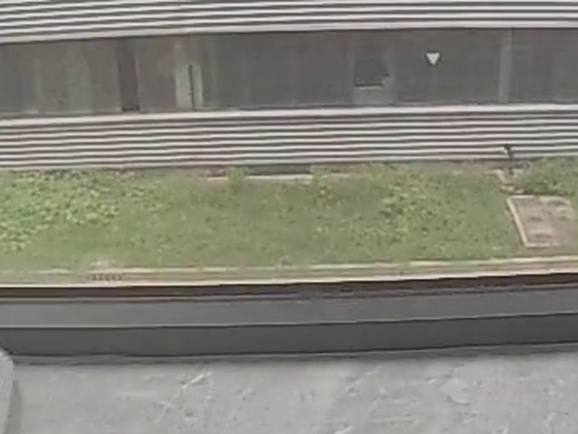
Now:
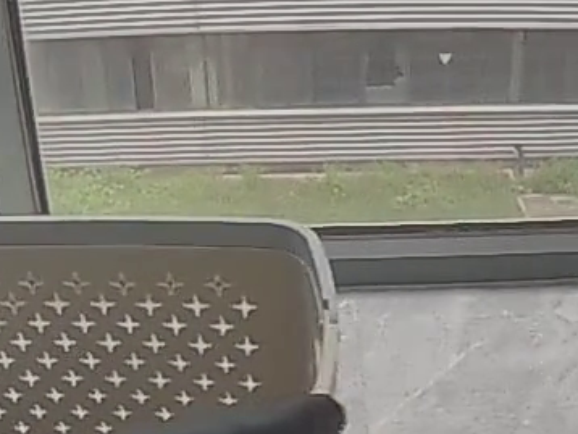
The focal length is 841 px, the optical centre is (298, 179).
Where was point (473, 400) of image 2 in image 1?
out of view
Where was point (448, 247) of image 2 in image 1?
[324, 312]
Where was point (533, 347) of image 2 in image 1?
out of view
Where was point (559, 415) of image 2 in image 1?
out of view
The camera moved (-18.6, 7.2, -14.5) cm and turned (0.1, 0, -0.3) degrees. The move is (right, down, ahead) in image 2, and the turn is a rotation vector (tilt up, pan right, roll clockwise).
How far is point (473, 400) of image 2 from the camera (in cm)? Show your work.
In image 1: out of view, so can't triangulate
Depth: about 98.3 cm
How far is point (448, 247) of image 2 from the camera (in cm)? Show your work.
In image 1: (324, 312)
Lens distortion: small
Corrected for the turn = (324, 312) rotated by (-0.1, 0, 0.3) degrees = (323, 314)
Shift in x = 323 - 448 = -125 px
Pixels from centre = 323 - 298 = 25 px
Depth = (focal length * move right - pixels from centre * move ahead) / shift = (841 * (-18.6) - 25 * (-14.5)) / (-125) = (-15642.6 - (-362.5)) / (-125) = -15280.1 / (-125) = 122.2 cm
